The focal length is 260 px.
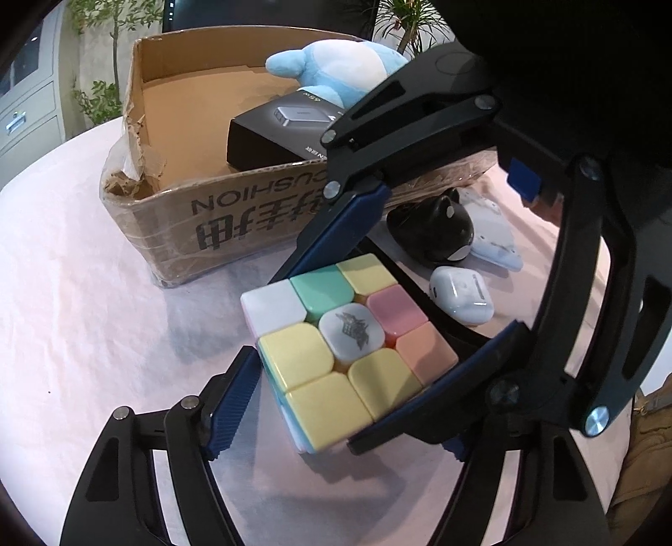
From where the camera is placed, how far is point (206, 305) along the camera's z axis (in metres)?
0.147

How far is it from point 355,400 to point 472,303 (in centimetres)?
12.1

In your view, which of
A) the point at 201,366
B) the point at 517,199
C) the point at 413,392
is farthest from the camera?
the point at 517,199

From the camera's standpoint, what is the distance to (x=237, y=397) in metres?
0.085

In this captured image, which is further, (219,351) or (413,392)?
(219,351)

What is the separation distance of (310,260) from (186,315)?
9.2 cm

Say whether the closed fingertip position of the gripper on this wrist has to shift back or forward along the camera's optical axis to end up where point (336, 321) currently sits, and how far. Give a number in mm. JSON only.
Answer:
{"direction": "back", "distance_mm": 32}

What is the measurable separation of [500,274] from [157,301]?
0.965 feet

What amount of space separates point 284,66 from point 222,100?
3.45 inches

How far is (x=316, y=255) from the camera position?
107 mm

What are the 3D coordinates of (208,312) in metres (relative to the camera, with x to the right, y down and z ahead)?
(-0.077, 0.020, 0.144)

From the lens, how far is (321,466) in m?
0.102

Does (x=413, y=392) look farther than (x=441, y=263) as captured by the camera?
No

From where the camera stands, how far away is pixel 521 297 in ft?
0.676

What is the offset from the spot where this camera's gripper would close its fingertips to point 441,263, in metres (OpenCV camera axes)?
(0.087, -0.047, 0.067)

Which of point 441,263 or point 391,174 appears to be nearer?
point 391,174

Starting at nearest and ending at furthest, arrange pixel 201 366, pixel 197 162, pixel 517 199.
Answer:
1. pixel 201 366
2. pixel 197 162
3. pixel 517 199

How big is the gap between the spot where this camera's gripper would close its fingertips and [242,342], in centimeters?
5.2

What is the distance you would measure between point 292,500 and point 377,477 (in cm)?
4.4

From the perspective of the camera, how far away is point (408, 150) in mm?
82

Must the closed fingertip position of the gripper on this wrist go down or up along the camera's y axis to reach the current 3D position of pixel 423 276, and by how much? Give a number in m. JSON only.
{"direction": "up", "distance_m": 0.037}

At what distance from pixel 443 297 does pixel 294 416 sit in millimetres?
132

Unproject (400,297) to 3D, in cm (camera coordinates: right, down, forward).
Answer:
(2.9, 0.8, 10.9)

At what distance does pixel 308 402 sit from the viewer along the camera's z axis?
0.257ft

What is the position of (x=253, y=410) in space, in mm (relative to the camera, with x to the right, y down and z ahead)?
(-41, 67, 114)

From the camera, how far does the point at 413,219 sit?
0.188 metres

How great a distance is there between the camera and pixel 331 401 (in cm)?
7.9
